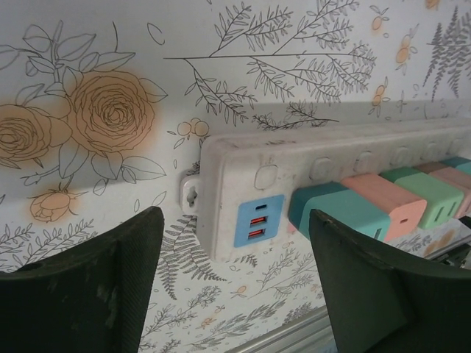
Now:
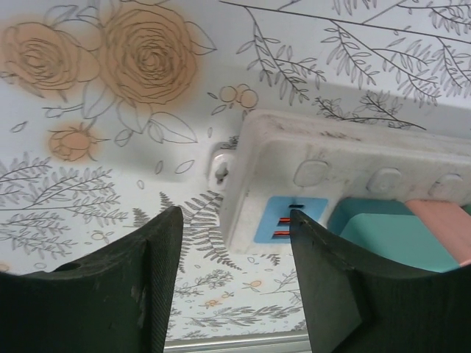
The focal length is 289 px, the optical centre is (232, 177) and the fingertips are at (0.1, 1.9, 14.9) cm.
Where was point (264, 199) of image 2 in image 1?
[235, 207]
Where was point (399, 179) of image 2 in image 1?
[330, 164]
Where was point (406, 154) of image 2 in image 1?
[330, 145]
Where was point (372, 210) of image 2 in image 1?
[318, 193]
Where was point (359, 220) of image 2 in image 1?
[311, 203]
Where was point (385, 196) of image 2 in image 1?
[325, 180]
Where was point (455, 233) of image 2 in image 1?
[380, 193]
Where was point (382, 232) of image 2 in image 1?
[331, 207]
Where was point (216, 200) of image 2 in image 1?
[192, 221]
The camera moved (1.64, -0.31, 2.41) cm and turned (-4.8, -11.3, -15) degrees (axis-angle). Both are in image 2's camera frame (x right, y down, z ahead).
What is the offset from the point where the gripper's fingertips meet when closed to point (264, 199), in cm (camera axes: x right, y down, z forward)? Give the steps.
In image 1: (235, 207)
Lens distortion: small
Without the rotation = (235, 207) rotated by (4.8, 11.3, 15) degrees = (287, 190)
Shift in x = 287 - 264 = 23 px
Pixels from centre = 287 - 232 = 55 px
Depth = (focal length * move right - pixels from centre * move ahead) / shift = (289 * 1.64 - 55 * 2.41) / 23 = (473.96 - 132.55) / 23 = 341.41 / 23 = 14.8 cm
Right of the camera = (x - centre x) * depth / focal length = (264 - 232) * 14.8 / 289 = 1.6 cm
Down from the camera = (y - centre y) * depth / focal length = (199 - 177) * 14.8 / 289 = 1.1 cm
Offset = (right, down, depth) - fingertips = (1.6, 1.1, 14.8) - (0.1, 1.9, 14.9) = (1.5, -0.8, -0.1) cm
Between the fingers? yes
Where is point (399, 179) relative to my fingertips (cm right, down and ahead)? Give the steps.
In image 1: (330, 164)
Lens distortion: small
Without the rotation = (330, 164) rotated by (4.8, 11.3, 15) degrees = (402, 174)
Shift in y = 174 - 179 = -5 px, too small to triangulate
Estimated depth: about 14.6 cm
Right of the camera = (x - centre x) * depth / focal length = (399 - 232) * 14.6 / 289 = 8.4 cm
Down from the camera = (y - centre y) * depth / focal length = (179 - 177) * 14.6 / 289 = 0.1 cm
Offset = (right, down, depth) - fingertips = (8.4, 0.1, 14.6) - (0.1, 1.9, 14.9) = (8.3, -1.8, -0.3) cm
Between the fingers? no
